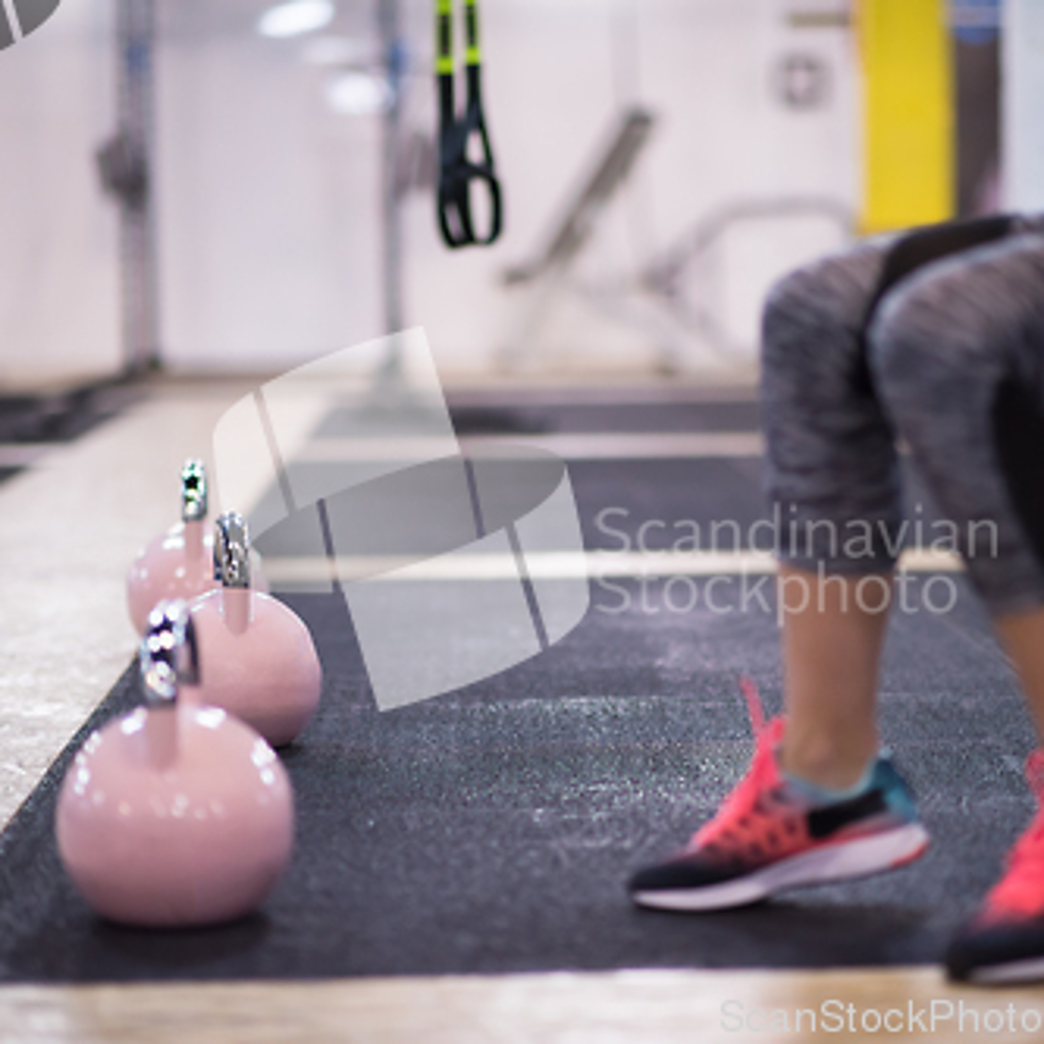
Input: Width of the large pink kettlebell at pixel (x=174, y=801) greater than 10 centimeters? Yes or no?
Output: yes
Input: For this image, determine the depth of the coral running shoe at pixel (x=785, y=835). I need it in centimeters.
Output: roughly 210 centimeters
